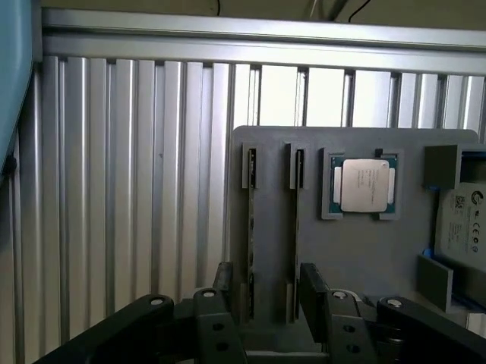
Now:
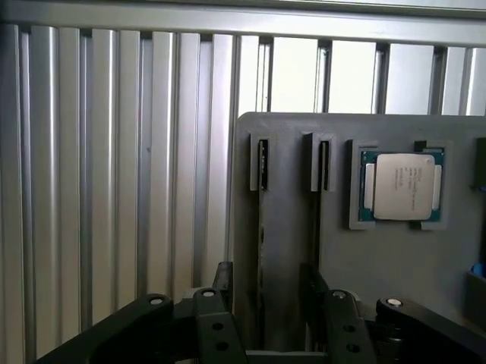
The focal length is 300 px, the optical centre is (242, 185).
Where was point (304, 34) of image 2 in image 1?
[286, 63]
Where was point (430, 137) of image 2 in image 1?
[387, 145]
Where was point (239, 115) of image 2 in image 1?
[234, 128]
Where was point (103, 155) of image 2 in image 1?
[124, 160]
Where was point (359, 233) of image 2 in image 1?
[330, 223]
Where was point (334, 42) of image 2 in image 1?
[310, 68]
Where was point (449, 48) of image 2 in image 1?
[403, 73]
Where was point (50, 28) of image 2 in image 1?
[83, 59]
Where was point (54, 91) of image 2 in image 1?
[85, 108]
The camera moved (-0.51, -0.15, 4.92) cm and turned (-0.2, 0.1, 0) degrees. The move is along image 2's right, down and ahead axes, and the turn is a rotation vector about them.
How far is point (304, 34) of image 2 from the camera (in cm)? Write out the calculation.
Match in image 1: (286, 63)
Lens distortion: small
Corrected for the turn = (286, 63) rotated by (0.2, -0.1, 0) degrees = (286, 62)
Parallax in y = 62 - 34 = 28 px
Pixels from centre = 62 - 185 = -123 px
Depth = (focal length · move down - pixels from centre · move ahead) / parallax = (300 · (-0.15) - (-123) · 4.92) / 28 = (-45 - (-605.16)) / 28 = 560.16 / 28 = 20.0 cm
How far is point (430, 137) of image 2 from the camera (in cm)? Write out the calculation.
Match in image 1: (387, 145)
Lens distortion: small
Corrected for the turn = (387, 145) rotated by (0.2, -0.1, 0) degrees = (386, 144)
Parallax in x = 386 - 430 = -44 px
Pixels from centre = 386 - 242 = 144 px
Depth = (focal length · move right - pixels from centre · move ahead) / parallax = (300 · (-0.51) - 144 · 4.92) / (-44) = (-153 - 708.48) / (-44) = -861.48 / (-44) = 19.6 cm
